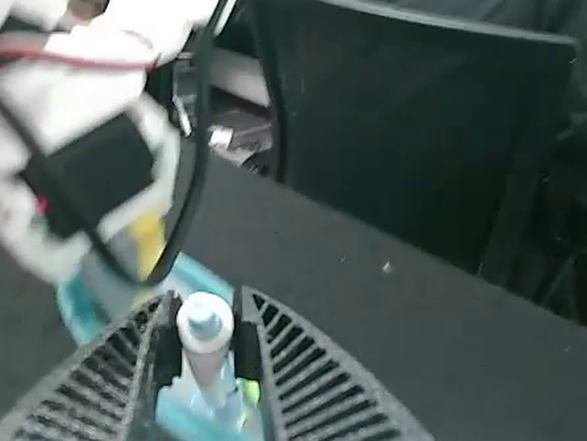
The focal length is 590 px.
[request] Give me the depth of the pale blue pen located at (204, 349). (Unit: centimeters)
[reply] 12.6
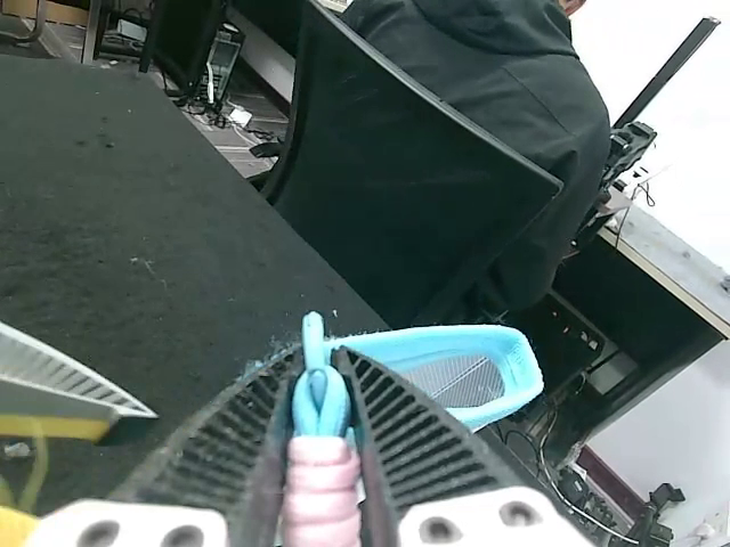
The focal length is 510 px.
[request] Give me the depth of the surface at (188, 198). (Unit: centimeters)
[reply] 50.8
